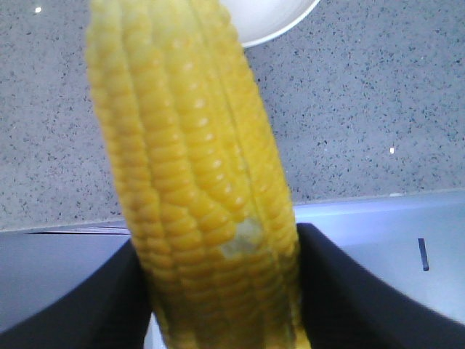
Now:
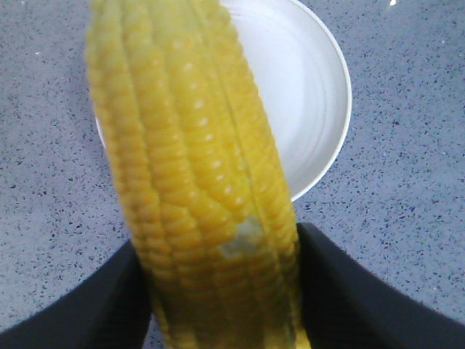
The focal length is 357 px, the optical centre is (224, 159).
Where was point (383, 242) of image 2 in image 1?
[364, 80]
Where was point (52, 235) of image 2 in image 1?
[64, 74]
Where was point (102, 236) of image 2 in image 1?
hidden
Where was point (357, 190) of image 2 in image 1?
[342, 37]
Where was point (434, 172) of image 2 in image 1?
[411, 23]
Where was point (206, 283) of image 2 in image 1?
moved
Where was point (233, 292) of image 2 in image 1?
moved
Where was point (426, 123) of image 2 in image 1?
out of view
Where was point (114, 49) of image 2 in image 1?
moved
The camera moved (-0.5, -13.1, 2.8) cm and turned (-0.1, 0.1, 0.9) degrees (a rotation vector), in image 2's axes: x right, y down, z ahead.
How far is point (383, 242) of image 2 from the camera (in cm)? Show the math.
Match in image 1: (364, 80)
Lens distortion: small
With the camera's turn undone = (364, 80) rotated by (0.1, -0.1, -0.9) degrees = (362, 77)
Disparity in y = 77 - 242 = -165 px
Pixels from centre = 77 - 159 = -82 px
Depth = (focal length · move down - pixels from centre · move ahead) / disparity = (357 · (-13.1) - (-82) · 2.8) / (-165) = (-4676.7 - (-229.6)) / (-165) = -4447.1 / (-165) = 27.0 cm
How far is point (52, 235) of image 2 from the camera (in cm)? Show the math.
Match in image 1: (64, 74)
Lens distortion: small
With the camera's turn undone = (64, 74) rotated by (0.1, -0.1, -0.9) degrees = (62, 76)
Disparity in y = 76 - 235 = -159 px
Pixels from centre = 76 - 159 = -83 px
Depth = (focal length · move down - pixels from centre · move ahead) / disparity = (357 · (-13.1) - (-83) · 2.8) / (-159) = (-4676.7 - (-232.4)) / (-159) = -4444.3 / (-159) = 28.0 cm
